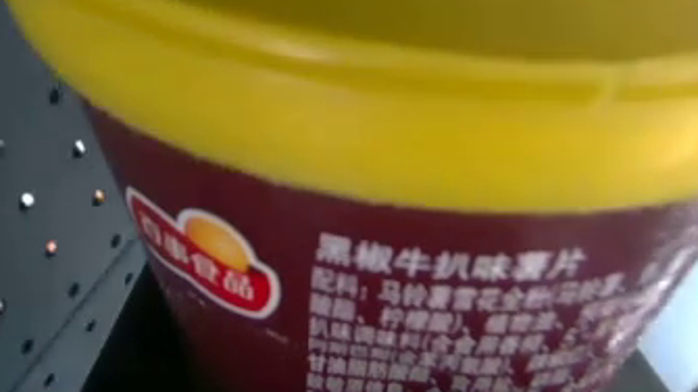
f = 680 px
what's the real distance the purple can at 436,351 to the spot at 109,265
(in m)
0.24 m.

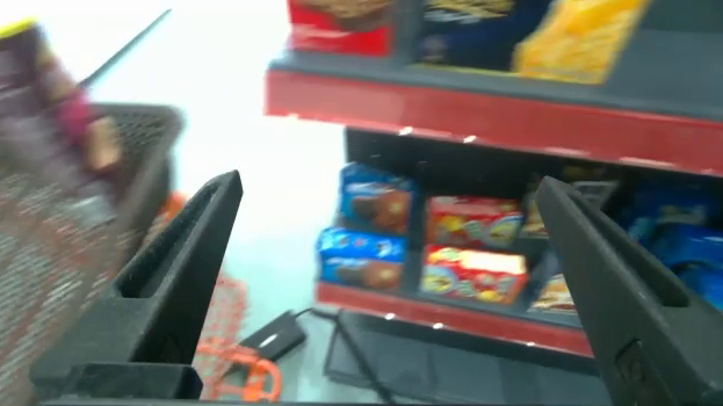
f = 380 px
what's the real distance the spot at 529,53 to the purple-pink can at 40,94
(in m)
0.38 m.

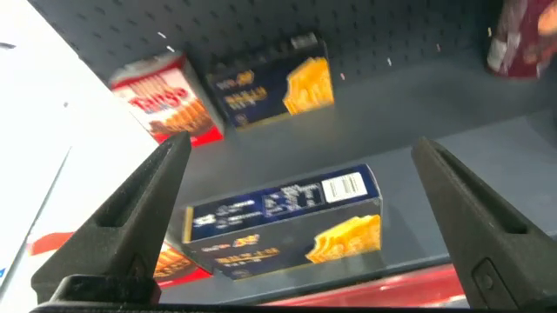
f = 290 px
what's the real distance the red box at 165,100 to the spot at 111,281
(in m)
0.35 m.

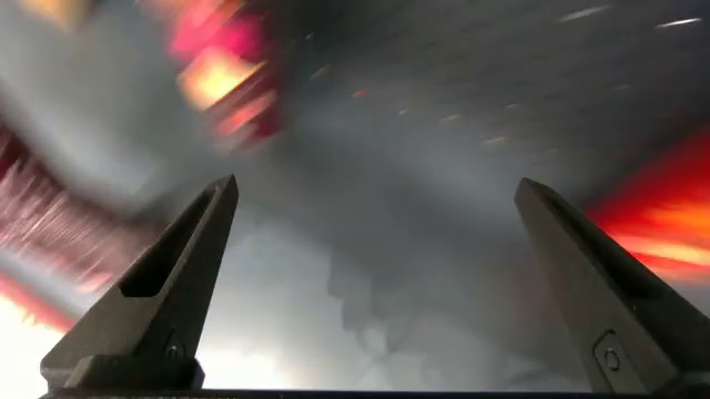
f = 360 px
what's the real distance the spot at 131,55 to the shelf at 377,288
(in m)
0.40 m.

